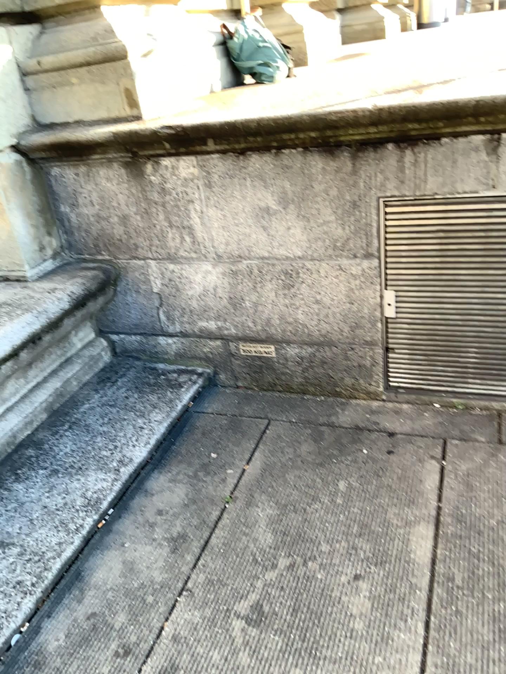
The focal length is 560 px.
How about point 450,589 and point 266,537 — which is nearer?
point 450,589

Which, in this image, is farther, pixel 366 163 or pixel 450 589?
pixel 366 163

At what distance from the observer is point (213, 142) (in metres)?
2.18

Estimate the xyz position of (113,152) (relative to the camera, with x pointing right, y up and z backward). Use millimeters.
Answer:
(-595, 761, -2396)

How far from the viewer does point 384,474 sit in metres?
2.14

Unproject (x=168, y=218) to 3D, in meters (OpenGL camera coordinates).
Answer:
(-0.37, 0.50, -2.49)

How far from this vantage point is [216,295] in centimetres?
260

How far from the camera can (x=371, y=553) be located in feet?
5.97

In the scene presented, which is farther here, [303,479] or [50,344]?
[50,344]

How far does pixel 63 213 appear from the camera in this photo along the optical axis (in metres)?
2.70

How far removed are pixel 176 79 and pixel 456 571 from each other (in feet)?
7.29

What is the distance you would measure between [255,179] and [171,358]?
106cm

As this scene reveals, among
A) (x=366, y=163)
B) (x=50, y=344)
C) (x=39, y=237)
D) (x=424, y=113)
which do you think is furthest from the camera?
(x=39, y=237)

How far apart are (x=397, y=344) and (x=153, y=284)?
3.90 ft

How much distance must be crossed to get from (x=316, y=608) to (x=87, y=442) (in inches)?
47.5

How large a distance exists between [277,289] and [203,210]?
1.54ft

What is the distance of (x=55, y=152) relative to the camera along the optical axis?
2.45m

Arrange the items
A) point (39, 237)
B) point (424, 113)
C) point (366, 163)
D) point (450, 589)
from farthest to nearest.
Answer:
point (39, 237), point (366, 163), point (424, 113), point (450, 589)

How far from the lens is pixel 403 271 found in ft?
7.25

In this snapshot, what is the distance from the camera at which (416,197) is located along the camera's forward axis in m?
2.05

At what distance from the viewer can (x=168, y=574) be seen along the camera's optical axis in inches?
73.3

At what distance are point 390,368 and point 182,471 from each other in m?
1.00

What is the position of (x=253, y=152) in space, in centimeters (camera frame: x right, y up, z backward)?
(0, 69, -218)
